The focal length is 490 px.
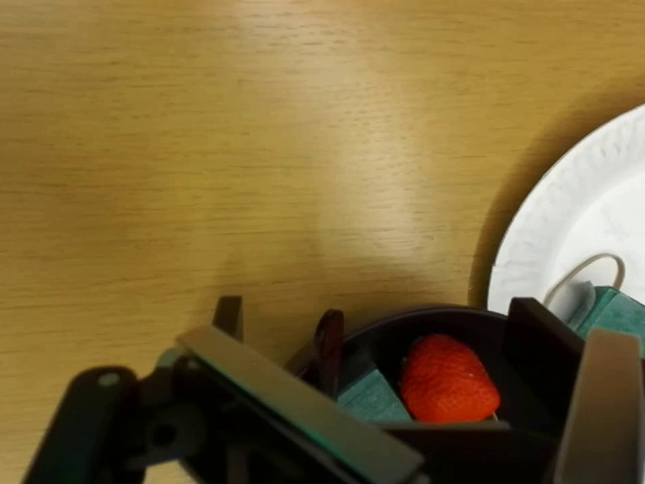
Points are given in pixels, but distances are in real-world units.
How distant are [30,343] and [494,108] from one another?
26.0 cm

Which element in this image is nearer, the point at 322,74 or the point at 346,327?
the point at 322,74

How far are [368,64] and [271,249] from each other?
0.337 ft

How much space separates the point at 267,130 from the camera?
0.780 ft

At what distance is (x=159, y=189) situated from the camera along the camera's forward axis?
0.230m

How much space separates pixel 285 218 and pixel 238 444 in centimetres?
16.2

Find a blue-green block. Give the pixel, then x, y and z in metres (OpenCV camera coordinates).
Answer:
(373, 397), at (0.024, 0.074, 0.237)

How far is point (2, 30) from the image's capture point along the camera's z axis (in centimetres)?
20.5

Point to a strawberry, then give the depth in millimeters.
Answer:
(447,380), 233 millimeters

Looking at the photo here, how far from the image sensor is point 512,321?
6.44 inches

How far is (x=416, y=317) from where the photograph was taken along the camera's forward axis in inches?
9.68

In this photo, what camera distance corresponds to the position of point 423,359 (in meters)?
0.240

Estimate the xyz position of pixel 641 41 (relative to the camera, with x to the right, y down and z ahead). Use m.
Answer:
(0.169, -0.107, 0.278)

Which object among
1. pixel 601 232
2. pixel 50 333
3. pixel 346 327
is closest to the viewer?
pixel 50 333

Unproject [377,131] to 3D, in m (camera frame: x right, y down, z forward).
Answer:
(0.027, -0.056, 0.251)

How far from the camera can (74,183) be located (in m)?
0.221

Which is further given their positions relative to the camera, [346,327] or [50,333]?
[346,327]

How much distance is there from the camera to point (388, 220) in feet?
0.851

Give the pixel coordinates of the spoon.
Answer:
(329, 345)
